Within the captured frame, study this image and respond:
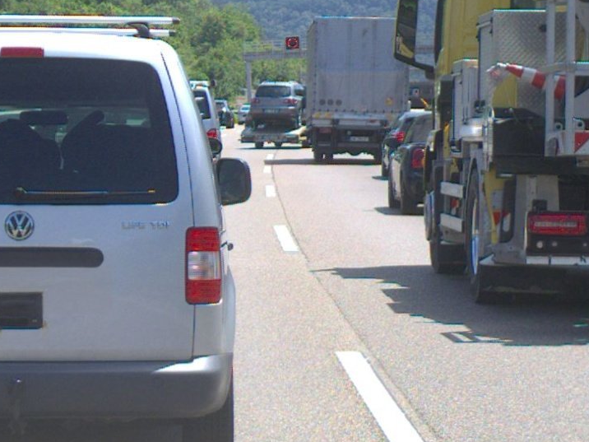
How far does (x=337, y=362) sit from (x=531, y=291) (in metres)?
4.41

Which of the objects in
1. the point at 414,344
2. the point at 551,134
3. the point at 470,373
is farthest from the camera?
the point at 551,134

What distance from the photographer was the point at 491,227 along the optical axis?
22.0 meters

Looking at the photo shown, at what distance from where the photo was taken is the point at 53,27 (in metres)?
11.7

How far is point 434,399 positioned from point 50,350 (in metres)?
4.41

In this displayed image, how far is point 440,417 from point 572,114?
7.39m

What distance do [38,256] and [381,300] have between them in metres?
11.3

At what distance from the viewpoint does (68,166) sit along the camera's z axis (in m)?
11.2

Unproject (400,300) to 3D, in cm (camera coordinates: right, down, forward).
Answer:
(82, 61, 2190)

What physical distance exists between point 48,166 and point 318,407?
3536mm

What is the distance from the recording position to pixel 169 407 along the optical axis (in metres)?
10.8

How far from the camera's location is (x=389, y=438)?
12979 millimetres

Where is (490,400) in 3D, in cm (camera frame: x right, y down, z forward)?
(101, 92, 1463)

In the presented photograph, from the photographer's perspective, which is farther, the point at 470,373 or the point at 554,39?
the point at 554,39

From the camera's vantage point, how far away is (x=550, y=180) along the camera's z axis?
799 inches

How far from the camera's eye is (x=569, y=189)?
66.6 ft

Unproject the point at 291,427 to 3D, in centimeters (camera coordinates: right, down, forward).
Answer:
(-2, 98, 1346)

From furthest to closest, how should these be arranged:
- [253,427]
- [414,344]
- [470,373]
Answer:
[414,344] → [470,373] → [253,427]

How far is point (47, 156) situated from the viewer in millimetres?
11523

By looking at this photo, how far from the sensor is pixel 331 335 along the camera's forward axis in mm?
18594

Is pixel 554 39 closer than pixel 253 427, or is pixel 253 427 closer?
pixel 253 427

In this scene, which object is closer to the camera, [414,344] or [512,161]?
[414,344]

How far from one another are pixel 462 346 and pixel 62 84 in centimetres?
566
